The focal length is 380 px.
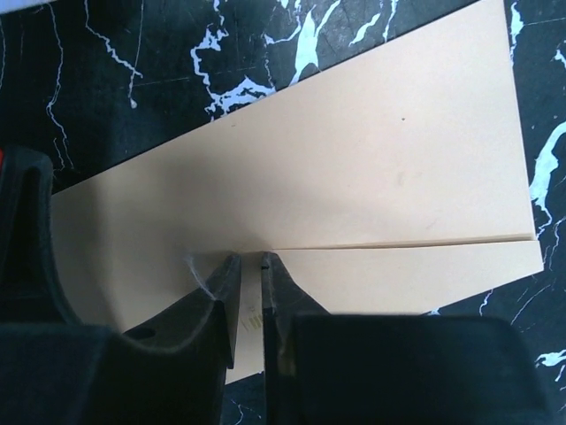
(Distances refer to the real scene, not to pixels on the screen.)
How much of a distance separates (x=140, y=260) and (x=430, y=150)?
11.5cm

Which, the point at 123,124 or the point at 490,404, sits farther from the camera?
the point at 123,124

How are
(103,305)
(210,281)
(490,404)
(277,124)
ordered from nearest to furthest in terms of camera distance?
(490,404) < (210,281) < (277,124) < (103,305)

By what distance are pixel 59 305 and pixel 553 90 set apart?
0.175 m

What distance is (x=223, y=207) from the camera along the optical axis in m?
0.140

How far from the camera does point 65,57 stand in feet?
0.383

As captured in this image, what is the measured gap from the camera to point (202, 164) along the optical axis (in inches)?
5.23

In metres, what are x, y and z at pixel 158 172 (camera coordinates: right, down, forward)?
(-0.044, -0.014, 0.133)

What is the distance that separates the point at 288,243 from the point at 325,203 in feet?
0.068

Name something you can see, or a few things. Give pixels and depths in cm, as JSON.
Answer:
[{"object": "envelope", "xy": [389, 159], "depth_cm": 13.9}]

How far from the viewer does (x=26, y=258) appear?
0.097m

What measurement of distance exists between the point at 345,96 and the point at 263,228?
0.055m

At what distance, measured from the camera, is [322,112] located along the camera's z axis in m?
0.130

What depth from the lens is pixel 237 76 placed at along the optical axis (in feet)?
0.407

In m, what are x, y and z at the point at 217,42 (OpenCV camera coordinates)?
(-0.020, -0.053, 0.119)

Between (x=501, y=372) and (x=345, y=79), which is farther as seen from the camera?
(x=345, y=79)

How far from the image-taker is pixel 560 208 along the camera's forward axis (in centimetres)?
15.6

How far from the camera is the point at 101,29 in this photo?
11.5 centimetres
